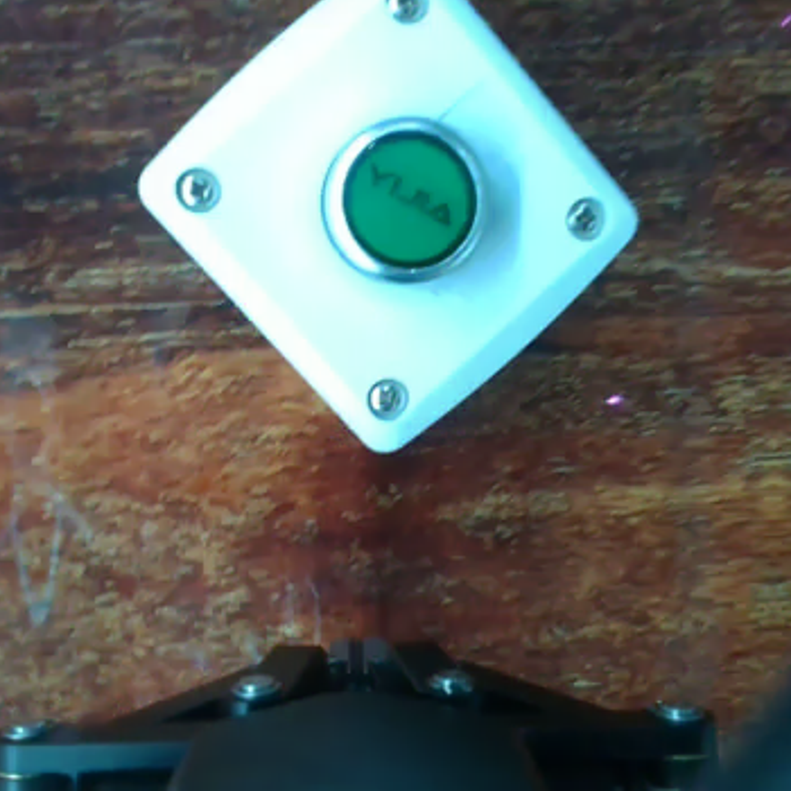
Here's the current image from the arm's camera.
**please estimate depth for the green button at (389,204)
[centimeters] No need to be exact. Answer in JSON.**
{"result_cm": 18}

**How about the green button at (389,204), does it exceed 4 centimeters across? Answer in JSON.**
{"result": false}

